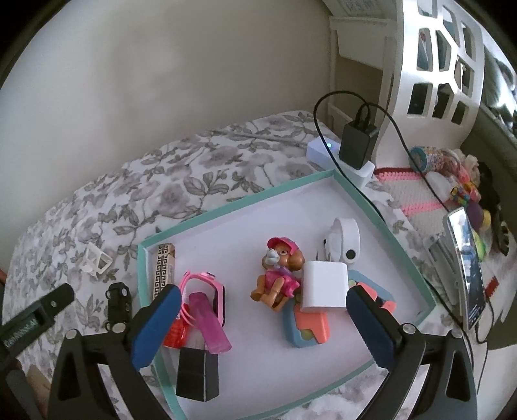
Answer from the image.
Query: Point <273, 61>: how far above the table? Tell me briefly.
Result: Relative to the table, the height of point <273, 61> is 0.135 m.
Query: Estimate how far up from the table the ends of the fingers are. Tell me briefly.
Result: To bring its tips level with the table, the hand must descend 0.083 m.
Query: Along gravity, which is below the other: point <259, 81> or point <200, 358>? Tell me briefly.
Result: Of point <259, 81> and point <200, 358>, point <200, 358> is lower.
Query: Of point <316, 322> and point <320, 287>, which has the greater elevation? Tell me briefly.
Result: The one that's higher is point <320, 287>.
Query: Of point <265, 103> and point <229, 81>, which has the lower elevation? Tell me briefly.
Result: The one that's lower is point <265, 103>.
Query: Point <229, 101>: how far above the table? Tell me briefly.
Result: Relative to the table, the height of point <229, 101> is 0.043 m.
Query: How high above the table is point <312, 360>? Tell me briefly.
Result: Relative to the table, the height of point <312, 360> is 0.000 m.
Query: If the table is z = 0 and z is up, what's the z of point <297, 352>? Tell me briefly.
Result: Point <297, 352> is 0.000 m above the table.
